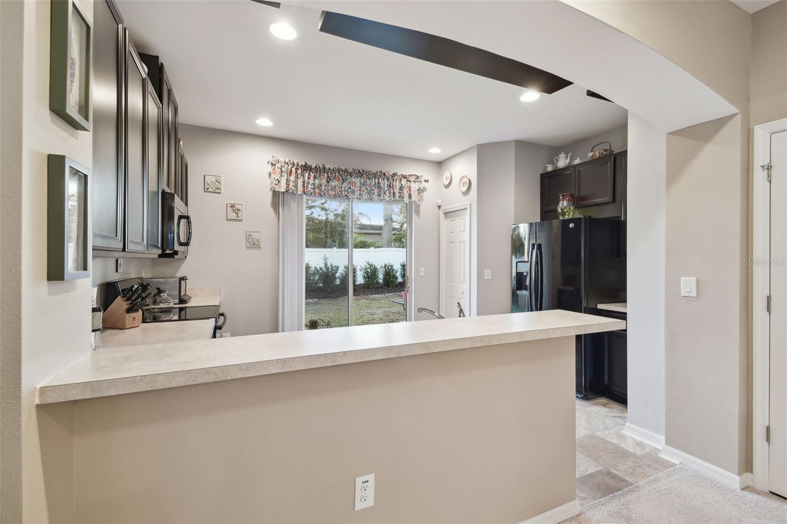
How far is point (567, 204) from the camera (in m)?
3.84
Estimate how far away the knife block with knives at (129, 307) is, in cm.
221.7
